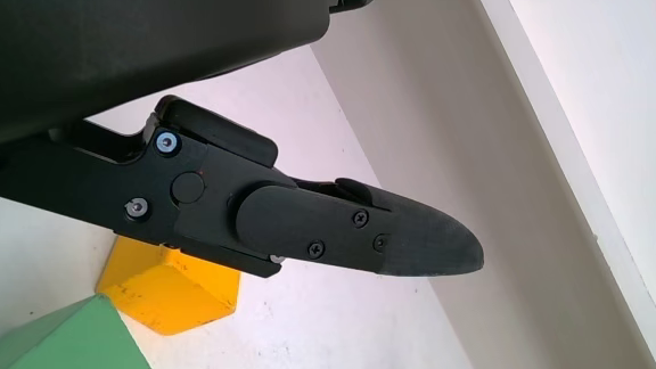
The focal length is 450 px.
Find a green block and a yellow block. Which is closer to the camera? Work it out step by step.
Green block: at (54, 366), depth ~ 12.3 cm
Yellow block: at (167, 288), depth ~ 19.5 cm
Depths: 12.3 < 19.5
Closer: green block
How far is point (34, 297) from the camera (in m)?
0.177
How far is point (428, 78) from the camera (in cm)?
58.0
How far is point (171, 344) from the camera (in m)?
0.225
